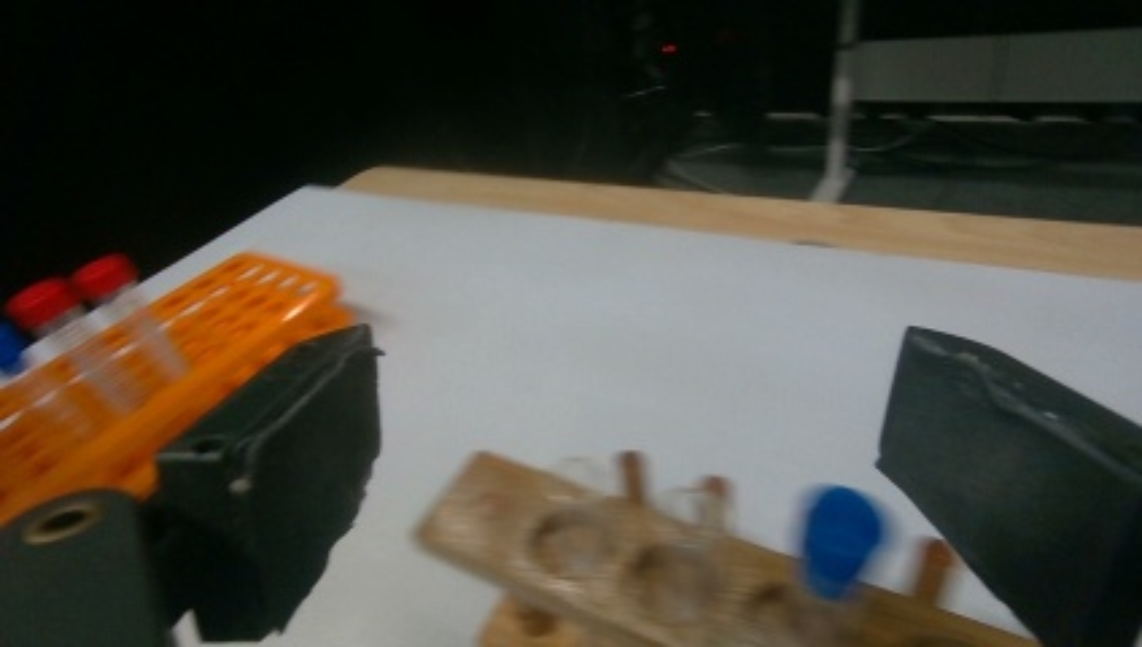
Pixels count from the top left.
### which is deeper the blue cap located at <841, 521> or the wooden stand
the wooden stand

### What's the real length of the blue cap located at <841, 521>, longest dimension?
0.9 inches

